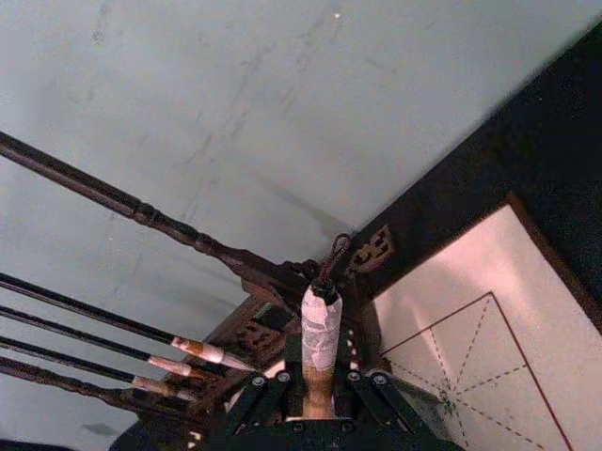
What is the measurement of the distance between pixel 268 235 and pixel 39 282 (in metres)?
0.297

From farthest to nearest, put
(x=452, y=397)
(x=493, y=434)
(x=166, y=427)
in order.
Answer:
(x=166, y=427) → (x=452, y=397) → (x=493, y=434)

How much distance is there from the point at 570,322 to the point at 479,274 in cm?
6.3

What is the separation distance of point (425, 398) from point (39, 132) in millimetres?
369

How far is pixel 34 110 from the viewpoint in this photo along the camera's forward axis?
1.003ft

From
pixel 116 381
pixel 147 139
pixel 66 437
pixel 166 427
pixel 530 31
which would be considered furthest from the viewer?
pixel 66 437

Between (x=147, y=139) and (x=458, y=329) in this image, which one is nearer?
(x=458, y=329)

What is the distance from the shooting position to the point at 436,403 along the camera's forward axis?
23.1cm

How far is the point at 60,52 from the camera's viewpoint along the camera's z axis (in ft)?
0.905

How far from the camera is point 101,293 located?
1.553 ft

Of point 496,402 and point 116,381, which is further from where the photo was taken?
point 116,381

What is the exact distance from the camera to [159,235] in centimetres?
40.7

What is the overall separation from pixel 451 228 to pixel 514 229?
0.056m

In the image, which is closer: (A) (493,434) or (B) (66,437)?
(A) (493,434)

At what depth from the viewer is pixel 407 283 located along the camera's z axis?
0.304 metres

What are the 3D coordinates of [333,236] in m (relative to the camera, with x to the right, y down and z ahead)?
(0.039, 0.012, 0.415)

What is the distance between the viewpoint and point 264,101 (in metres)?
0.308

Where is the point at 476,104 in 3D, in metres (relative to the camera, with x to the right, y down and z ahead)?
(0.151, -0.103, 0.314)

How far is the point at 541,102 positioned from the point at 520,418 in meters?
0.223

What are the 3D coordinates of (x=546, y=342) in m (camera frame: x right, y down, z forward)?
(0.135, 0.064, 0.200)

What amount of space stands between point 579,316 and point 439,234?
0.122m

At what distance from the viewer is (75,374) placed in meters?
0.617

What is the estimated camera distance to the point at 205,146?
0.334m
